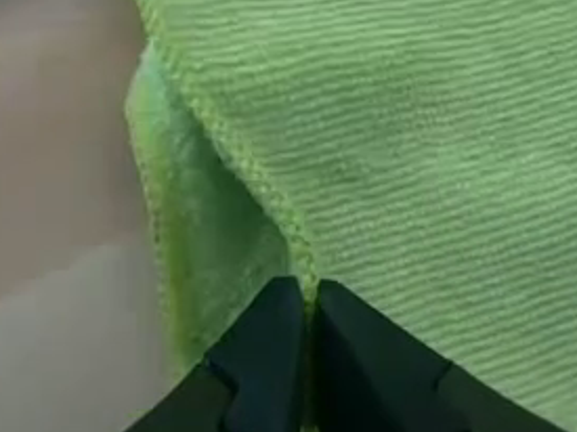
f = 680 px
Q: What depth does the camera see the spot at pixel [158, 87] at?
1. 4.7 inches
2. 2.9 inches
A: 1. 4.7 inches
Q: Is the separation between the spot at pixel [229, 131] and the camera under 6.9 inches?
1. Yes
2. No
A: 1. Yes
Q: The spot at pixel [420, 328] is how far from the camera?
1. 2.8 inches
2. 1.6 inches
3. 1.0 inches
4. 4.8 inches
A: 4. 4.8 inches
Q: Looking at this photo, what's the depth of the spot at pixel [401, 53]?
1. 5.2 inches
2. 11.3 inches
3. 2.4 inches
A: 1. 5.2 inches
